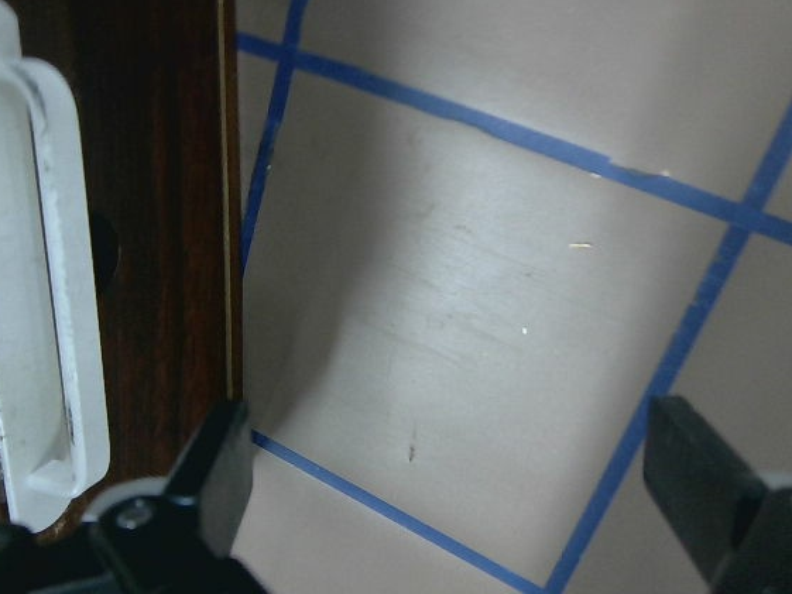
To center the handle at (45, 93) on the tool axis, the gripper moves 12.4cm to the left and 7.7cm up.
The handle at (45, 93) lies ahead of the gripper tips, along the gripper axis, by 6.4cm.
